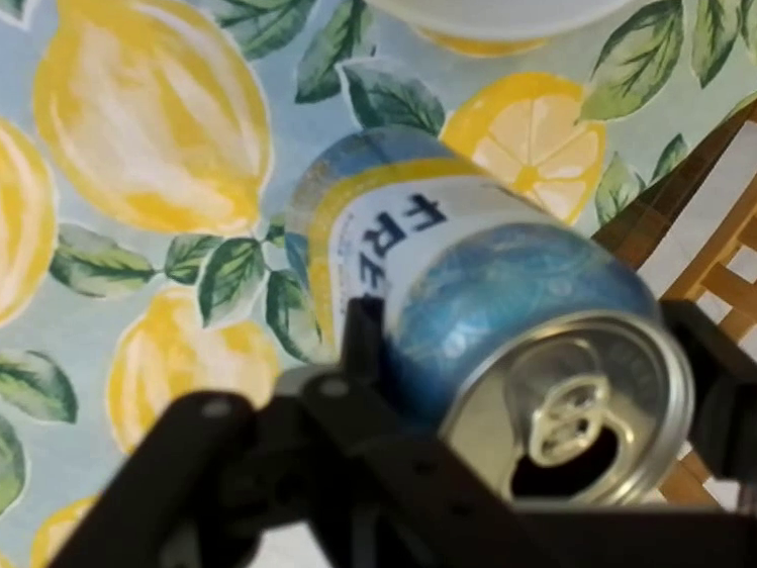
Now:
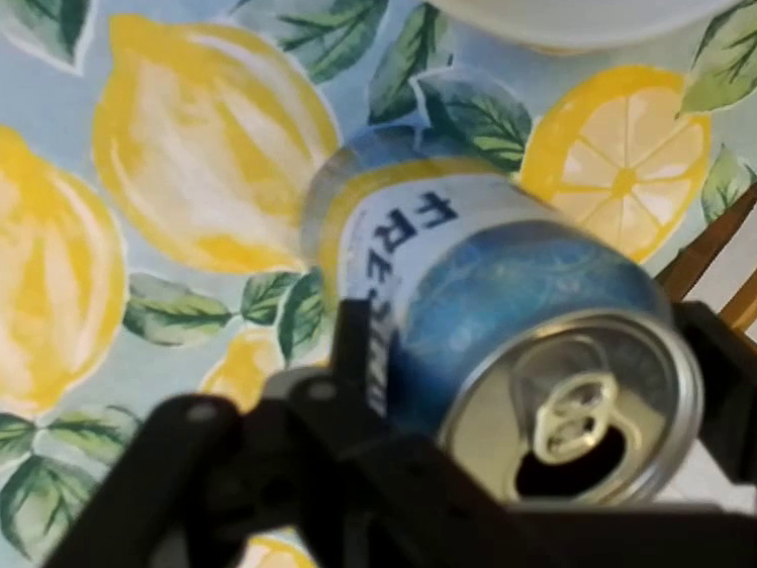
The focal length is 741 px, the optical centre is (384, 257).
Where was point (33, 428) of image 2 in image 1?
out of view
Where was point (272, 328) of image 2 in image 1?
[193, 288]
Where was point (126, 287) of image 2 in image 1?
[55, 236]
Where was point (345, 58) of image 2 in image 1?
[276, 39]
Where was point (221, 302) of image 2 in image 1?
[146, 259]
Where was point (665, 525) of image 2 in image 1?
on the gripper
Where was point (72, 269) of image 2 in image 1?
[3, 214]
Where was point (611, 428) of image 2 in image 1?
moved
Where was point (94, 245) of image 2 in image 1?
[27, 192]
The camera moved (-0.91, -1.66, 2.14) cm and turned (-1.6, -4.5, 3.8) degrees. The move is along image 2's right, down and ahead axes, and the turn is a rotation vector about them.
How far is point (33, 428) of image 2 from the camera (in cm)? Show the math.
Same point in image 1: out of view, so can't triangulate
Estimated depth ~ 24.3 cm
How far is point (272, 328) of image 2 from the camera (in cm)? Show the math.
Same point in image 1: (193, 288)
Lens distortion: small
Corrected for the turn = (193, 288) rotated by (1.6, 4.5, -3.8) degrees = (256, 277)
Disparity in y = 277 - 328 = -51 px
Pixels from centre = 277 - 257 = 20 px
Depth = (focal length * move down - pixels from centre * move ahead) / disparity = (741 * (-1.66) - 20 * 2.14) / (-51) = (-1230.06 - 42.8) / (-51) = -1272.86 / (-51) = 25.0 cm
